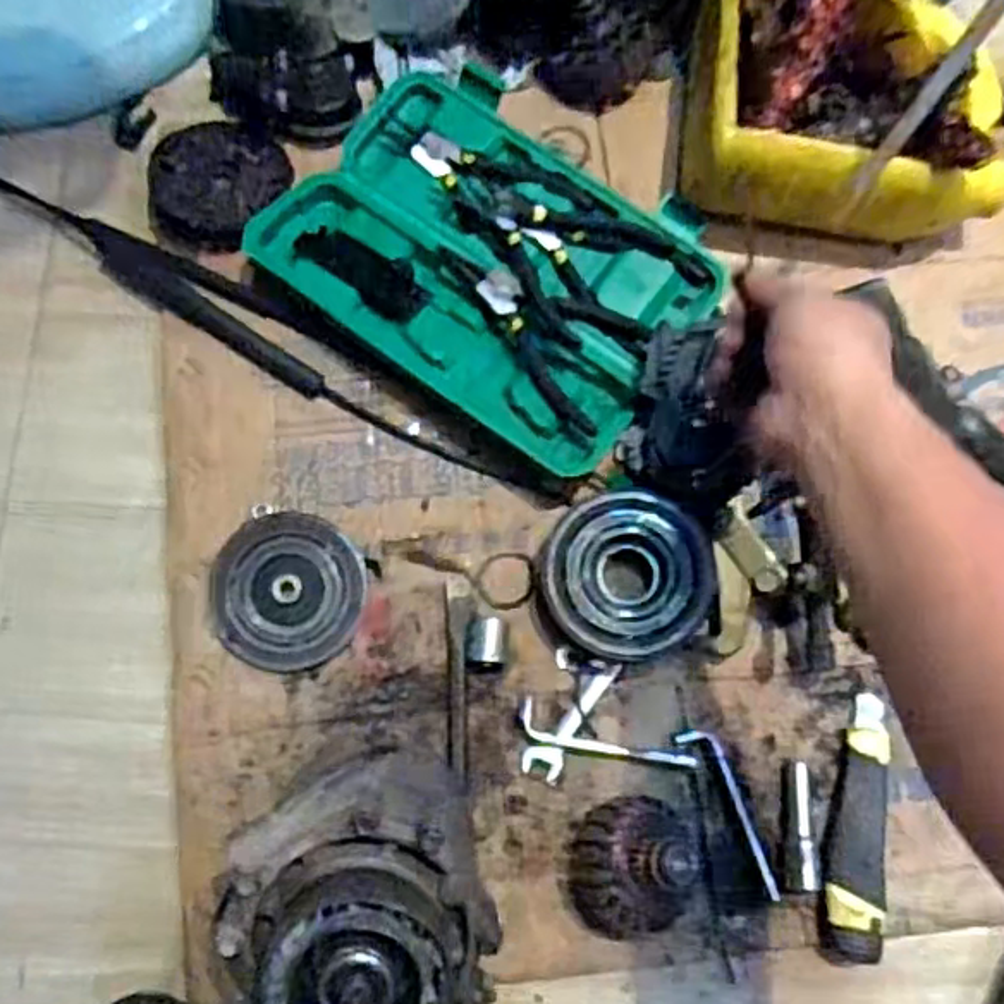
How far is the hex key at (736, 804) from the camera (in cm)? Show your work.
Edges: (679, 732), (780, 901)
True size ~ 12.9 cm
Size in pixels = sqrt((780 - 679)**2 + (901 - 732)**2) = 197 px
Focal length ~ 980 px
Distance = focal length * true size / size in pixels = 980 * 12.9 / 197 = 64.2 cm
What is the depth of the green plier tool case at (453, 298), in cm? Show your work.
Edges: (302, 179), (630, 424)
True size ~ 30.0 cm
Size in pixels = sqrt((630 - 302)**2 + (424 - 179)**2) = 409 px
Distance = focal length * true size / size in pixels = 980 * 30.0 / 409 = 71.9 cm
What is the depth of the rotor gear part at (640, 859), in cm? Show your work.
Edges: (632, 795), (632, 939)
True size ~ 9.0 cm
Size in pixels = 939 - 795 = 144 px
Distance = focal length * true size / size in pixels = 980 * 9.0 / 144 = 61.2 cm
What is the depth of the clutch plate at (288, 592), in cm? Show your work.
Edges: (288, 511), (288, 674)
True size ~ 11.2 cm
Size in pixels = 674 - 511 = 163 px
Distance = focal length * true size / size in pixels = 980 * 11.2 / 163 = 67.3 cm
